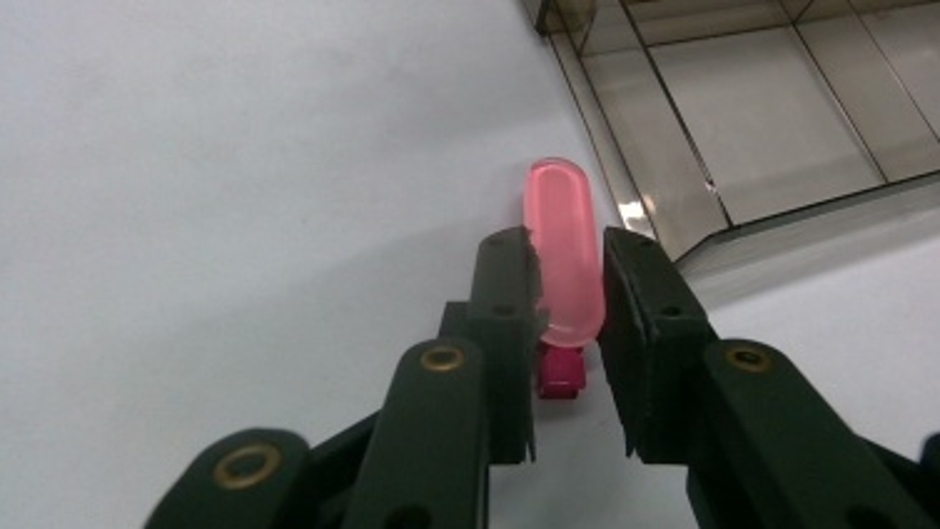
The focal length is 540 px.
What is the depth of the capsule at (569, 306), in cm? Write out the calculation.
Real size ≈ 4.5 cm
Opposite edges: (556, 157), (577, 396)
Apparent size = √((577 - 556)² + (396 - 157)²) = 240 px
Distance from the camera = focal length · real size / apparent size = 540 · 4.5 / 240 = 10.1 cm
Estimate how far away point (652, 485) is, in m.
0.109
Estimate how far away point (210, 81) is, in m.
0.131
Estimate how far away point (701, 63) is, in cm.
15.7
